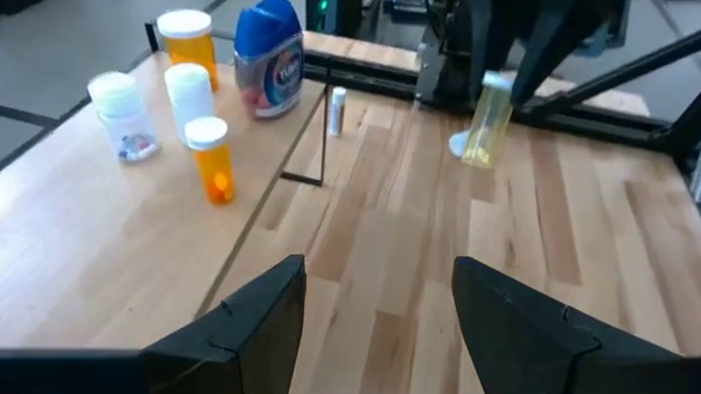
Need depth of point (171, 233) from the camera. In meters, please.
Depth: 0.266 m.
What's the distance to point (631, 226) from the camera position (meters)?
Close to 0.510 m.
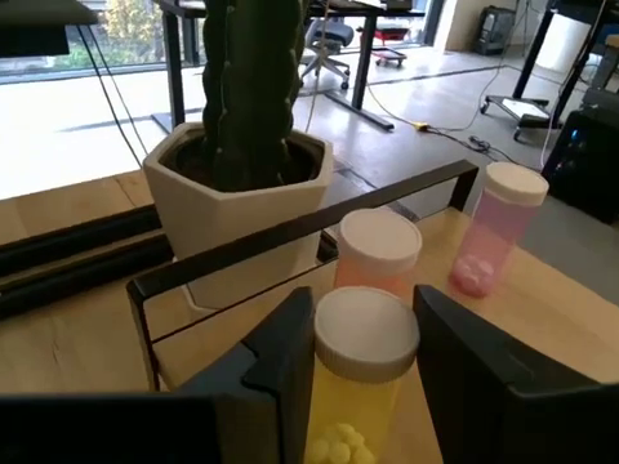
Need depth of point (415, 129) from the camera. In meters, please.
Depth: 2.970 m.
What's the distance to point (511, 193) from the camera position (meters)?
Close to 0.168 m.
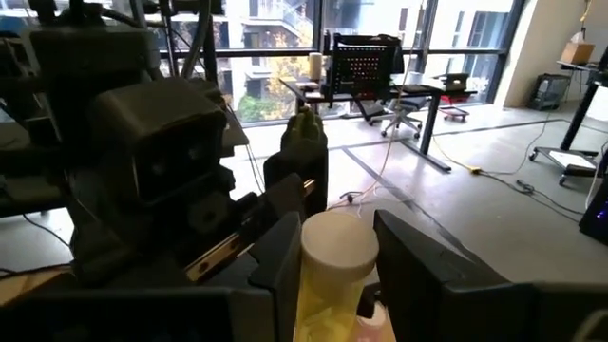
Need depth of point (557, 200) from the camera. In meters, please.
Depth: 2.529 m.
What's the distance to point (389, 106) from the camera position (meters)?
Close to 3.687 m.
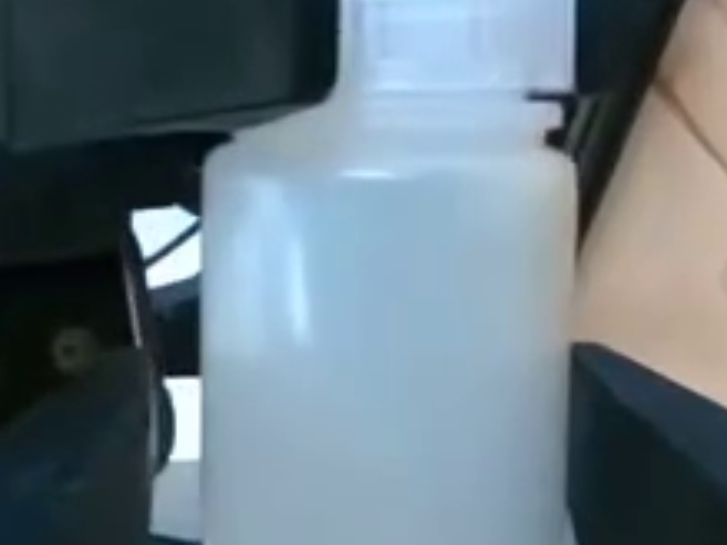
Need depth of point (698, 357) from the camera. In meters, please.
Depth: 0.542 m.
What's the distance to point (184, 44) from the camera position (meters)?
Close to 0.101 m.
